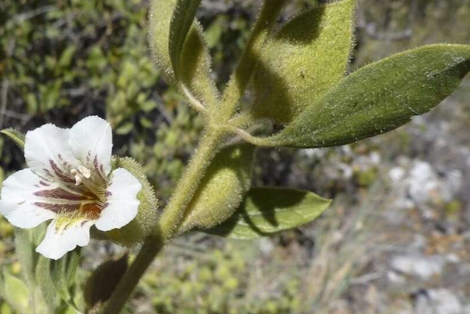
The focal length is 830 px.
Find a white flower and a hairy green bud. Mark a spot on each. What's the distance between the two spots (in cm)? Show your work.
White flower: pixel (69, 186), depth ≈ 19.1 cm
Hairy green bud: pixel (220, 188), depth ≈ 18.6 cm
Difference in the image plane ≈ 3.5 cm
Depth difference = 19.1 - 18.6 = 0.5 cm
Straight-line distance = sqrt(difference in the image plane^2 + depth difference^2) = sqrt(3.5^2 + 0.5^2) = 3.5 cm
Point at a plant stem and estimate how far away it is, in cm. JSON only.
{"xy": [168, 212], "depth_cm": 18.8}
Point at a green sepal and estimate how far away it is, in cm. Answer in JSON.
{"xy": [304, 60], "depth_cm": 17.3}
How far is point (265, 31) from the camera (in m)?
0.18
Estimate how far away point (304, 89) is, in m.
0.17
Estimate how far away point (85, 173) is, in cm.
18.6
